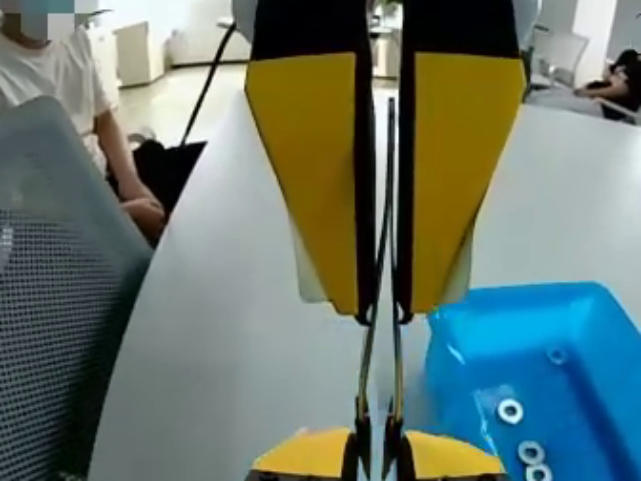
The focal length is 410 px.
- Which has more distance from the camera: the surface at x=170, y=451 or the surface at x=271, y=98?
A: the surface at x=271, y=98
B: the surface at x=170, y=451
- B
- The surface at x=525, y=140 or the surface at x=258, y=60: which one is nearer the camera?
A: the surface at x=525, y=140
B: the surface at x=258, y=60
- B
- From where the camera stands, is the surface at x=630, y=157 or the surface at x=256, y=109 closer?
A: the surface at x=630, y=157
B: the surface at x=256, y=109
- B
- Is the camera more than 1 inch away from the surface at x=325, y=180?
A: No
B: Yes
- B
